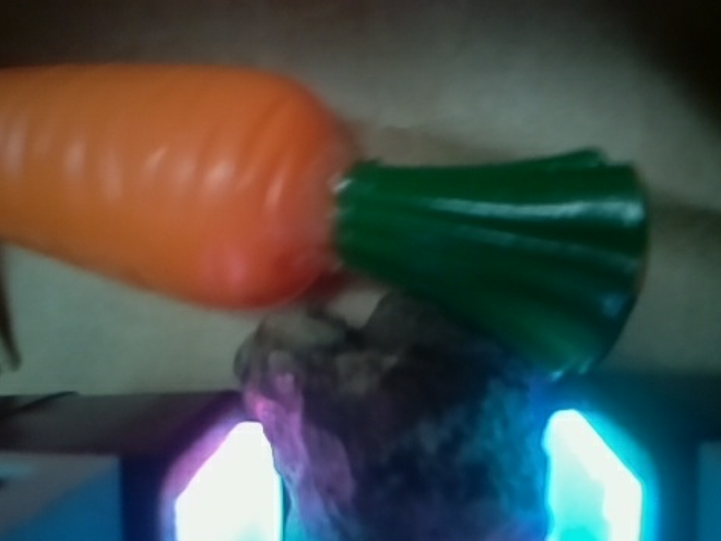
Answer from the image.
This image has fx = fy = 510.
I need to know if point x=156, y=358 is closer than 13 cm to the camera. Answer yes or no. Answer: Yes
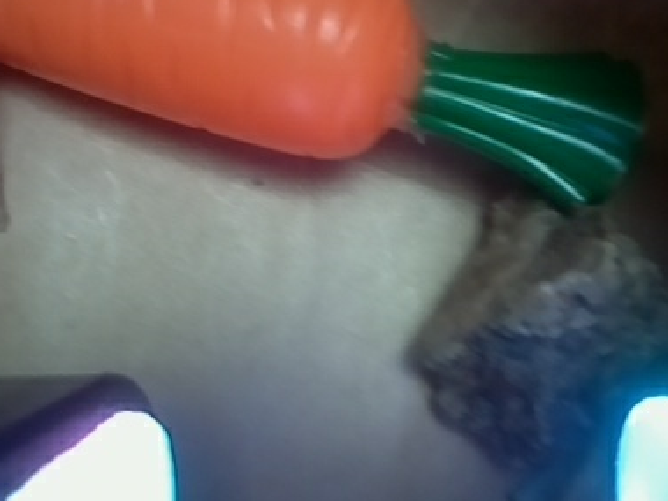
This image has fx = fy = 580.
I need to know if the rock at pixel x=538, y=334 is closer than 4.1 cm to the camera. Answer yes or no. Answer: No
